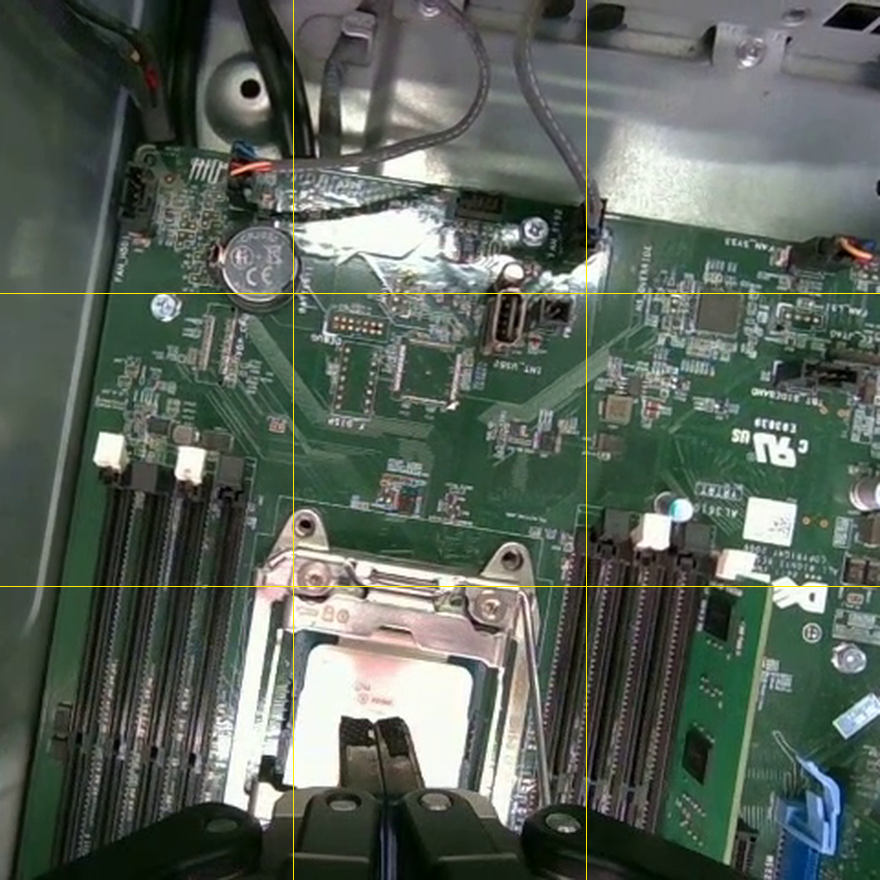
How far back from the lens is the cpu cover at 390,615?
0.187 m
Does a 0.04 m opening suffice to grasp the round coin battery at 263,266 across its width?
yes
